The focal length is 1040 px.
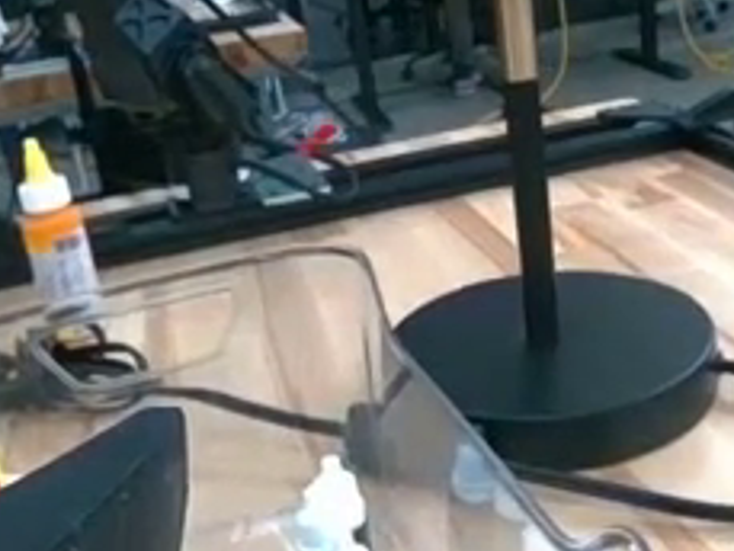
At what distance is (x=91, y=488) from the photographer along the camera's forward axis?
85mm

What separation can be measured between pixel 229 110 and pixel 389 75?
3185mm

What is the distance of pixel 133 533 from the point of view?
0.290 ft

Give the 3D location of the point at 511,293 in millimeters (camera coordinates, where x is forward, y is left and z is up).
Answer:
(532, -74, -9)

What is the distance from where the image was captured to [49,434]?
1.693ft

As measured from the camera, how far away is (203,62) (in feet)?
2.318

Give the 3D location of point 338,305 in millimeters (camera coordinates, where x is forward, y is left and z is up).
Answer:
(610, 16, -18)

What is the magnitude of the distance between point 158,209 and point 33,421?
0.955 feet

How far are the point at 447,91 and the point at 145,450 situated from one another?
144.15 inches

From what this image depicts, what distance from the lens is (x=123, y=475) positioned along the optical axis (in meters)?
0.089

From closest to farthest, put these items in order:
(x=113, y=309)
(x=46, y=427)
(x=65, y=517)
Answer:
(x=65, y=517) < (x=46, y=427) < (x=113, y=309)

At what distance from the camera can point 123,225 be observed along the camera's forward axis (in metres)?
0.789

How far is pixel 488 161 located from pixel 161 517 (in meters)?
0.723

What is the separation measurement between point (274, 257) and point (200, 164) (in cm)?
9.6

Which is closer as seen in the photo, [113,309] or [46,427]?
[46,427]

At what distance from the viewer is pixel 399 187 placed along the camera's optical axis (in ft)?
2.556

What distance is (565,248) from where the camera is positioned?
644 millimetres

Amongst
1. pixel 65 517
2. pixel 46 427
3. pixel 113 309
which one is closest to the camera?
pixel 65 517

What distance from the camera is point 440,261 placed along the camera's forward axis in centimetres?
65.7

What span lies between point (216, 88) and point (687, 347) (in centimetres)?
39.4

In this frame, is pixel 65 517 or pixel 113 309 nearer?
pixel 65 517

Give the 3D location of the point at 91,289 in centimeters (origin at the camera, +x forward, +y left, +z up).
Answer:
(62.5, 16.2, -0.9)
